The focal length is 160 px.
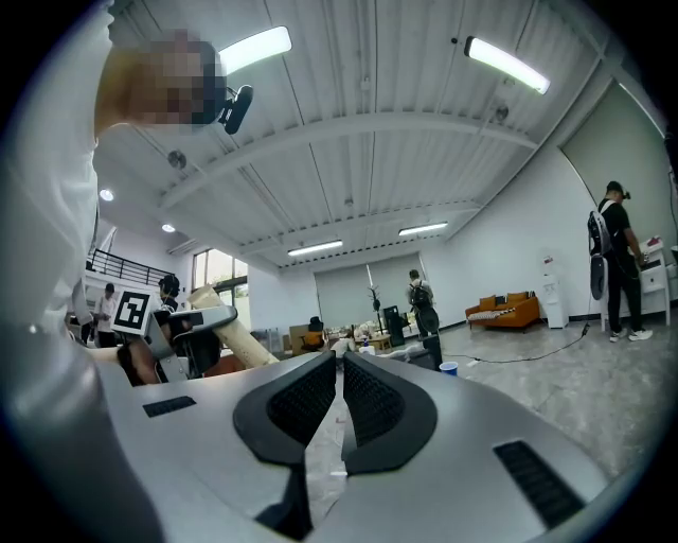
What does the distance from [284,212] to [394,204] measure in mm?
2031

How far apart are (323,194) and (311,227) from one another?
3.073 feet

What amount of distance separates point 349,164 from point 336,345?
2.983 metres

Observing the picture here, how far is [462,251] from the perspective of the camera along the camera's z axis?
400.7 centimetres

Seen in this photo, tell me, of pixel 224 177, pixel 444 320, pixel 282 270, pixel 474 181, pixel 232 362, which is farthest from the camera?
pixel 282 270

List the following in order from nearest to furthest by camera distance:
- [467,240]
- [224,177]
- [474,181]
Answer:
[224,177] → [474,181] → [467,240]

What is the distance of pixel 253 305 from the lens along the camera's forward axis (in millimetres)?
4926

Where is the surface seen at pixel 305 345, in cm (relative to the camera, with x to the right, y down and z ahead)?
(-97.1, 199.3, 416.8)

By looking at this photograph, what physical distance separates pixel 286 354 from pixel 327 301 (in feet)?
6.520

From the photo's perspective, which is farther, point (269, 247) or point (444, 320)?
point (444, 320)

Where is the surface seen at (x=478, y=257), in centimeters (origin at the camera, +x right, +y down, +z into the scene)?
(359.0, -42.4, 340.8)

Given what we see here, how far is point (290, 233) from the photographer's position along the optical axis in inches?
125.26

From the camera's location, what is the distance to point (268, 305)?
488.9 cm

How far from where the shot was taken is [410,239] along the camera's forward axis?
4653 millimetres

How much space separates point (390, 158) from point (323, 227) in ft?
5.820

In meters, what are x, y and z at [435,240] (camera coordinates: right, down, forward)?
(3.127, -1.090, 4.746)

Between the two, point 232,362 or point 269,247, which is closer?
point 232,362

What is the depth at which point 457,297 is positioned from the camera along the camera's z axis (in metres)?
4.231

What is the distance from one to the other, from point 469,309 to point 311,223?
4270 millimetres

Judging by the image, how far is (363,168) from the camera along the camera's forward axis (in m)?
1.924

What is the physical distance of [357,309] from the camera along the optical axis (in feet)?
15.794

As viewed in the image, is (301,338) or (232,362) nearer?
(232,362)

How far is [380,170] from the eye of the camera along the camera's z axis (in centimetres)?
198.7
